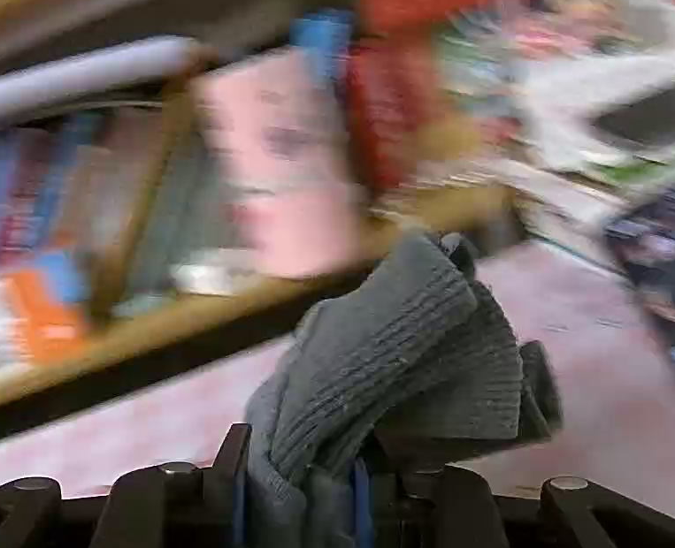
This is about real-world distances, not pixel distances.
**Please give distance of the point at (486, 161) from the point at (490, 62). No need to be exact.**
approximately 4 inches

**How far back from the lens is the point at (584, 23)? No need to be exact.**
approximately 21 inches

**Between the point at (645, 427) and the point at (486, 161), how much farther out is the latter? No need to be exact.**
approximately 10 inches

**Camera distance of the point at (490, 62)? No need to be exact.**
approximately 22 inches

